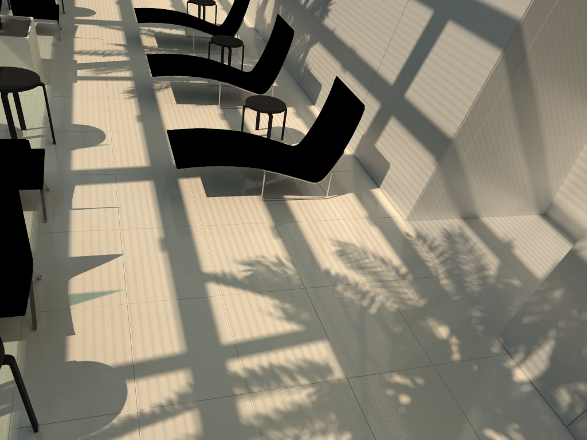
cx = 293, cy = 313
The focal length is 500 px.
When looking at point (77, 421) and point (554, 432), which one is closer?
point (77, 421)

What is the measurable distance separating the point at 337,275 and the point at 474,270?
160 centimetres

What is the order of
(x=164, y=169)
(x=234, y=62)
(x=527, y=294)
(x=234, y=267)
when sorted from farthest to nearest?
(x=234, y=62) > (x=164, y=169) > (x=527, y=294) > (x=234, y=267)

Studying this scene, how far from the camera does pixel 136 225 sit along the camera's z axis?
17.0ft

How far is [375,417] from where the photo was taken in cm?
384

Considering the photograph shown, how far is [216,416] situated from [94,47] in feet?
26.5

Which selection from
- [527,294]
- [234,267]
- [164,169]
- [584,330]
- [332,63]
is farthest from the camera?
[332,63]

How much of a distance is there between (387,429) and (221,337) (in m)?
1.55

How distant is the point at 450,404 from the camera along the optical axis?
405 centimetres

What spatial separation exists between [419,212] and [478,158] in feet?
2.87

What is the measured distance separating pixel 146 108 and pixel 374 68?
10.8 feet

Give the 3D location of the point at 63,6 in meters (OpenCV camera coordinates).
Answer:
(-4.77, -6.38, 10.38)

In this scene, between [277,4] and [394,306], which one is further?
[277,4]

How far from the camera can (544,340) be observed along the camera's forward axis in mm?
4259

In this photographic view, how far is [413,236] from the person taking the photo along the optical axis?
229 inches

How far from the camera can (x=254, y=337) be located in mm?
4271

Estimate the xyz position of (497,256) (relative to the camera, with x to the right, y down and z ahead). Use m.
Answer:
(2.35, -0.64, 5.75)

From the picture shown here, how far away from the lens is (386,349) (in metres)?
4.40

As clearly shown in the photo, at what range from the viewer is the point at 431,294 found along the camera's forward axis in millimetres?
5065

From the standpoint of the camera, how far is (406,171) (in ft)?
19.9

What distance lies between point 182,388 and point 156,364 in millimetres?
315

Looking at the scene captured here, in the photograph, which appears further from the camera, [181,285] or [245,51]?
[245,51]

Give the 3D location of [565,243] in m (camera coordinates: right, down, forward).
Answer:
(3.37, -0.86, 6.20)
